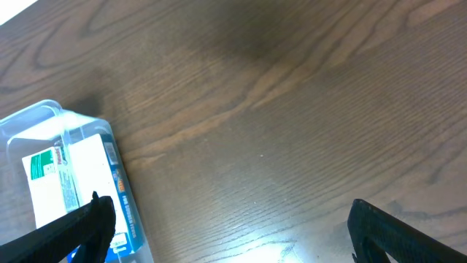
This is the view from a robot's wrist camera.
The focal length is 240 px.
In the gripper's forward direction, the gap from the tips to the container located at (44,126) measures 227 mm.
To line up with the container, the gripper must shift left.
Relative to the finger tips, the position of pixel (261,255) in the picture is lower.
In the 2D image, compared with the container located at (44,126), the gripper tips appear lower.
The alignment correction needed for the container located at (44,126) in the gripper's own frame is 262 mm to the left and 60 mm down.
